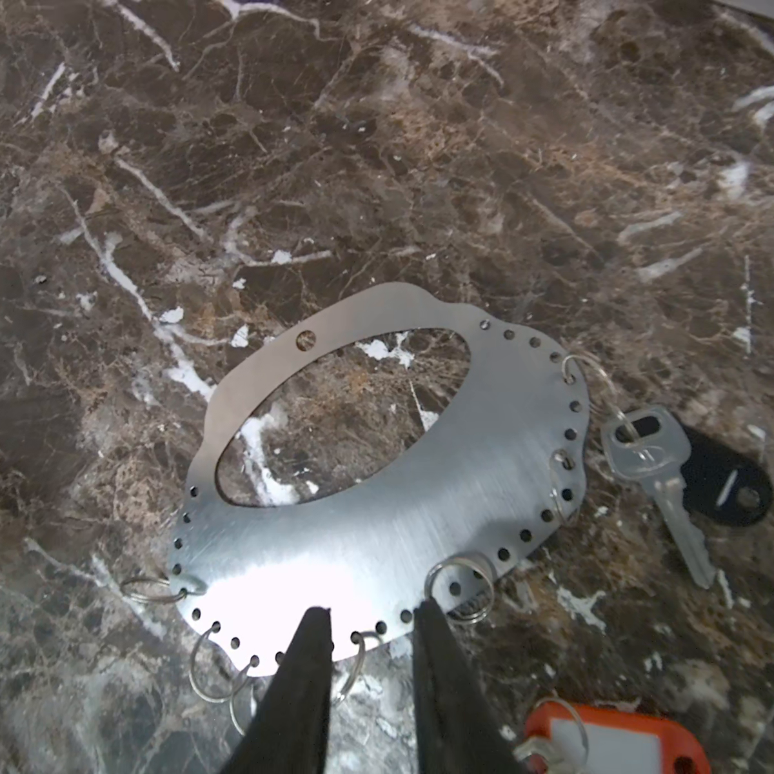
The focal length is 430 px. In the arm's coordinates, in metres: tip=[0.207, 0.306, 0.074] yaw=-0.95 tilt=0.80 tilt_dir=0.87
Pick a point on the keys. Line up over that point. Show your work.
Keys: at (651, 469)
Going straight down, the gripper lands at: (413, 590)
Offset right in the image ~ 0.081 m
Offset up in the image ~ 0.037 m
Image right, in the arm's axes = (cos(yaw), sin(yaw)) = (cos(-0.95), sin(-0.95)) = (0.582, -0.813)
Image up, in the arm's axes = (-sin(yaw), cos(yaw)) = (0.813, 0.582)
Move = offset right * image right + offset up * image up = 0.081 * (0.582, -0.813) + 0.037 * (0.813, 0.582) = (0.077, -0.044) m
New position = tip + move = (0.207, 0.306) + (0.077, -0.044) = (0.284, 0.262) m
Distance to move = sqrt(0.077**2 + (-0.044)**2) = 0.089 m
Lined up before the move (within 0.02 m)? 0.089 >= 0.02, so no
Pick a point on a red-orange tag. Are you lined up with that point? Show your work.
Red-orange tag: at (620, 741)
Going straight down, the gripper lands at: (413, 590)
Offset right in the image ~ 0.060 m
Offset up in the image ~ -0.037 m
Image right, in the arm's axes = (cos(yaw), sin(yaw)) = (cos(-0.95), sin(-0.95)) = (0.582, -0.813)
Image up, in the arm's axes = (-sin(yaw), cos(yaw)) = (0.813, 0.582)
Move = offset right * image right + offset up * image up = 0.060 * (0.582, -0.813) + (-0.037) * (0.813, 0.582) = (0.005, -0.070) m
New position = tip + move = (0.207, 0.306) + (0.005, -0.070) = (0.212, 0.236) m
Distance to move = sqrt(0.005**2 + (-0.070)**2) = 0.070 m
Lined up (within 0.02 m)? 0.070 >= 0.02, so no
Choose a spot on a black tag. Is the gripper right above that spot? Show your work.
Black tag: at (727, 482)
Going straight down, the gripper lands at: (413, 590)
Offset right in the image ~ 0.102 m
Offset up in the image ~ 0.033 m
Image right, in the arm's axes = (cos(yaw), sin(yaw)) = (cos(-0.95), sin(-0.95)) = (0.582, -0.813)
Image up, in the arm's axes = (-sin(yaw), cos(yaw)) = (0.813, 0.582)
Move = offset right * image right + offset up * image up = 0.102 * (0.582, -0.813) + 0.033 * (0.813, 0.582) = (0.086, -0.064) m
New position = tip + move = (0.207, 0.306) + (0.086, -0.064) = (0.293, 0.242) m
Distance to move = sqrt(0.086**2 + (-0.064)**2) = 0.107 m
Lined up (within 0.02 m)? 0.107 >= 0.02, so no
